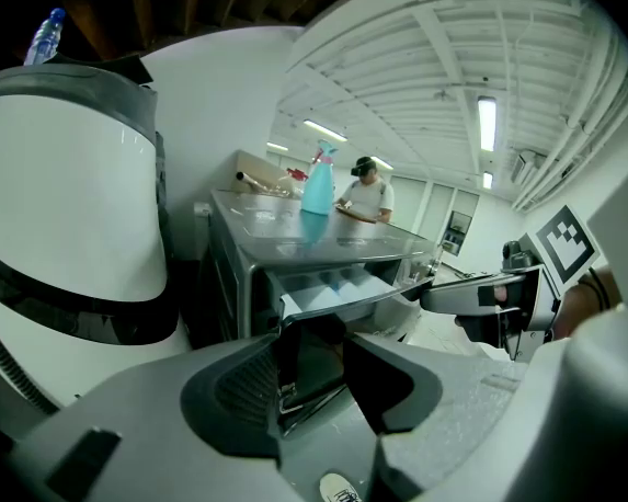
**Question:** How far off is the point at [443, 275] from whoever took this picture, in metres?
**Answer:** About 3.795 metres

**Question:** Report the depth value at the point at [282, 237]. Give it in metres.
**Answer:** About 0.179 metres

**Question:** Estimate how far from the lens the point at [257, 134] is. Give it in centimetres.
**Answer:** About 128.9 centimetres

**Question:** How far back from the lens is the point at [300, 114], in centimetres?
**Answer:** About 318.2 centimetres

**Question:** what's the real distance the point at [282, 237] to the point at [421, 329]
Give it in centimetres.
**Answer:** About 227.9 centimetres

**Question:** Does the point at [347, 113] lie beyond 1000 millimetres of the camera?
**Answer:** Yes

